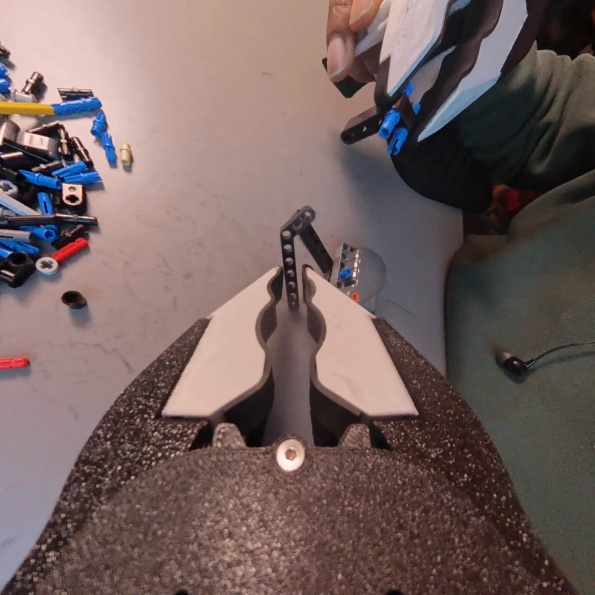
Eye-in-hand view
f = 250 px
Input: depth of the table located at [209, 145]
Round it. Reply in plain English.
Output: The table located at [209, 145] sits about 18 centimeters away.
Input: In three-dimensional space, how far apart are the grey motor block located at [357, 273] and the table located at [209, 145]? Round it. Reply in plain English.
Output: ~14 centimeters
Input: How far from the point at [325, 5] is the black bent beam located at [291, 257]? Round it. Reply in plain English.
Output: About 36 centimeters, straight-line.
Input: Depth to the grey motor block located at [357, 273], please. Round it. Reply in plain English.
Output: Maybe 17 centimeters.
